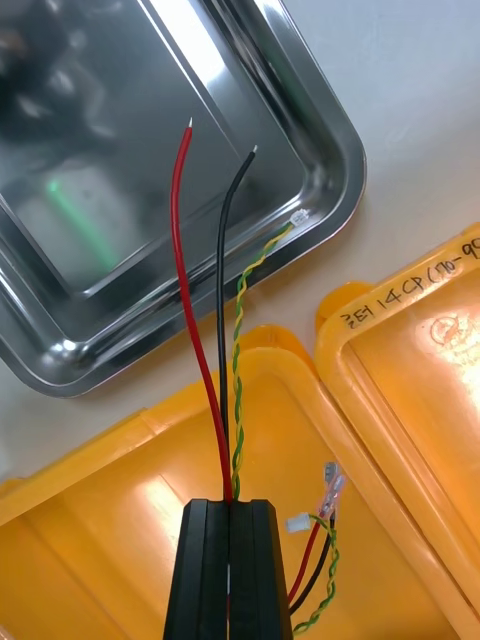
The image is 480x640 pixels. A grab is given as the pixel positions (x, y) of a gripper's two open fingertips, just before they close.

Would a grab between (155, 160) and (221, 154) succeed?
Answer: Yes

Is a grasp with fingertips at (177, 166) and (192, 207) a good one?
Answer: No

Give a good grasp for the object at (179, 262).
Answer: [[160, 200], [209, 195]]

